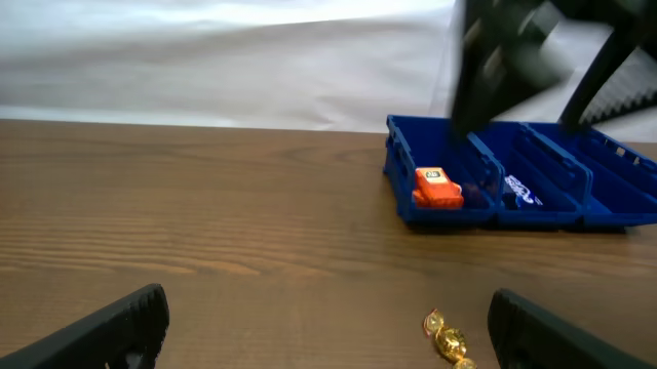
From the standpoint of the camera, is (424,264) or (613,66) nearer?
(613,66)

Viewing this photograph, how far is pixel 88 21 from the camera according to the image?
518 millimetres

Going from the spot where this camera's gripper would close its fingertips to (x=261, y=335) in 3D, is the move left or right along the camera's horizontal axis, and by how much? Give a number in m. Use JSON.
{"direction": "left", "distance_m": 0.049}

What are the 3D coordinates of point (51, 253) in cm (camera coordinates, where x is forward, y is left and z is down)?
(33.0, 27.0, 6.9)

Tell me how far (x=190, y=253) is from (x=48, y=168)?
0.970 ft

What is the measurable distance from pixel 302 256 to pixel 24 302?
0.800 ft

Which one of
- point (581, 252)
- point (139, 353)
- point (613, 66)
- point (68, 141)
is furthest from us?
point (68, 141)

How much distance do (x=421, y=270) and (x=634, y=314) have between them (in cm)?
18.9

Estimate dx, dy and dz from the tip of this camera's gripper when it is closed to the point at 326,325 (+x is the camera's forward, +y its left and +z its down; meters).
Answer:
(0.182, -0.005, 0.082)

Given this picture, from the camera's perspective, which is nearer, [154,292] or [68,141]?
[154,292]

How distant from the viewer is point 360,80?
1.801 ft

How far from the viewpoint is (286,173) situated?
1.584 ft

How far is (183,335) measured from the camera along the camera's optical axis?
264mm

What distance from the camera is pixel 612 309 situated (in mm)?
303

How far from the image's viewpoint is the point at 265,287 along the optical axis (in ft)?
1.013

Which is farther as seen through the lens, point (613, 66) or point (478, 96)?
point (613, 66)

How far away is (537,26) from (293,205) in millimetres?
318

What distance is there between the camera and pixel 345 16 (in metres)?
0.499

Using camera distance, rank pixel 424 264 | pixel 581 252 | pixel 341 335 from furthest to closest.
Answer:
pixel 581 252 > pixel 424 264 > pixel 341 335

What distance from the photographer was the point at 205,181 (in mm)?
454

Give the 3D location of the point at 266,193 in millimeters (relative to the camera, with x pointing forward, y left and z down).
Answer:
(439, 72, 10)

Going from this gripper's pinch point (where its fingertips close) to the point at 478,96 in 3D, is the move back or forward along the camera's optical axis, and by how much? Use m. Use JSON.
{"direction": "forward", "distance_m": 0.084}

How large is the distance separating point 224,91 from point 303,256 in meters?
0.356

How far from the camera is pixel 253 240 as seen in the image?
0.362 metres

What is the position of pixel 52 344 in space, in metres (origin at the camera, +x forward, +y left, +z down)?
(0.065, 0.053, 0.032)

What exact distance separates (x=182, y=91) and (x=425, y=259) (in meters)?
0.477

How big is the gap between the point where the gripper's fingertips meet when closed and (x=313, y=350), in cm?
18.7
